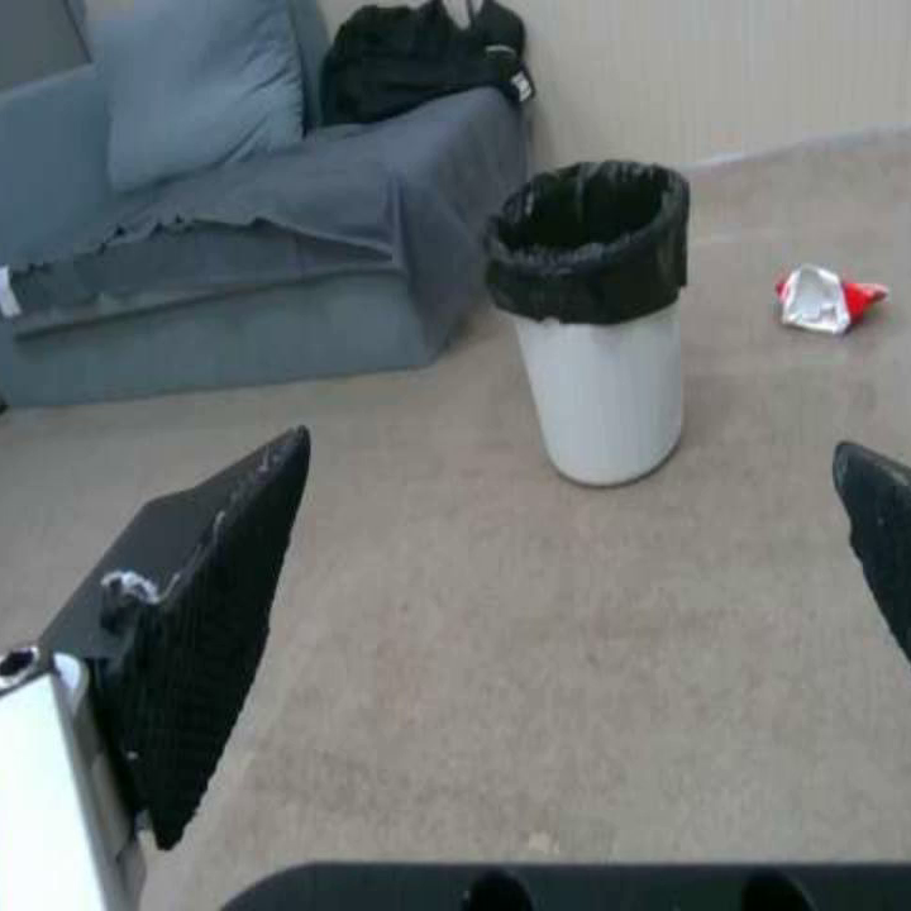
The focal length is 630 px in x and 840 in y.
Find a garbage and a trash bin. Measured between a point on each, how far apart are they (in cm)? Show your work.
Garbage: pixel (821, 301), depth ≈ 93.4 cm
Trash bin: pixel (572, 282), depth ≈ 68.6 cm
Gap in the image plane ≈ 40.4 cm
Depth gap = 93.4 − 68.6 = 24.8 cm
Straight-line distance = √(gap in the image plane² + depth gap²) = √(40.4² + 24.8²) = 47.4 cm
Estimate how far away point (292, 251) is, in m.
1.163
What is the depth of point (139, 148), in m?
1.684
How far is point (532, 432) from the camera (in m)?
0.965
